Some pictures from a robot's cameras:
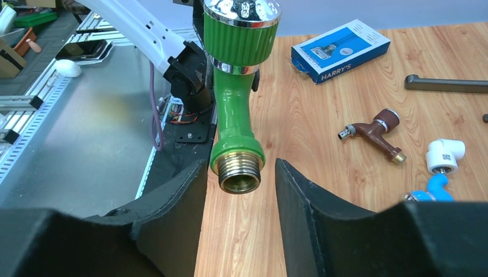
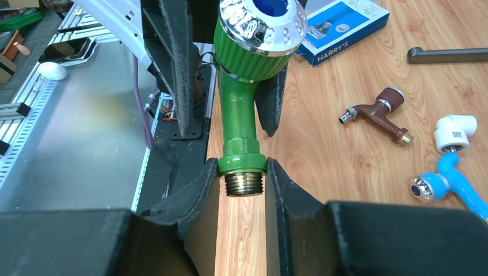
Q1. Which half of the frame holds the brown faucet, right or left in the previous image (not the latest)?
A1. Right.

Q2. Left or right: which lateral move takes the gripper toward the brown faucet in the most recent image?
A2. Right.

